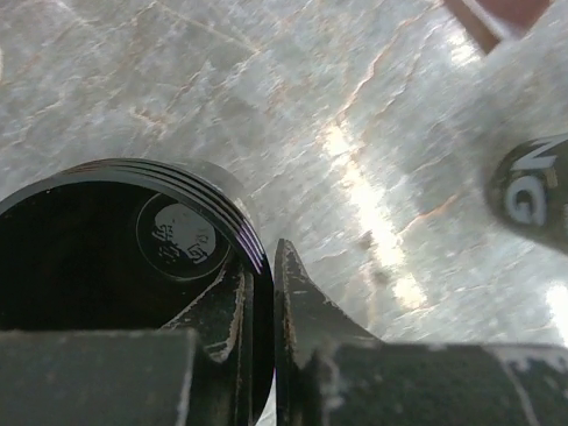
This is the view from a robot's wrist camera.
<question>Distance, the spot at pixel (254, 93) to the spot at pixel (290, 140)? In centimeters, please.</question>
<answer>approximately 3.4cm</answer>
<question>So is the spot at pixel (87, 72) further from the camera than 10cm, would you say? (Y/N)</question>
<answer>Y</answer>
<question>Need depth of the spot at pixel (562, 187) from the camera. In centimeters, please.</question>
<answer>approximately 23.0cm</answer>
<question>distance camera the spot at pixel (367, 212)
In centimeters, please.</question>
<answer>approximately 28.3cm</answer>
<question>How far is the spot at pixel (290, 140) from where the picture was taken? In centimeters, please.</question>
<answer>approximately 26.6cm</answer>
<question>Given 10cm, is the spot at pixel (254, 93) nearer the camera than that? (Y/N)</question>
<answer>N</answer>
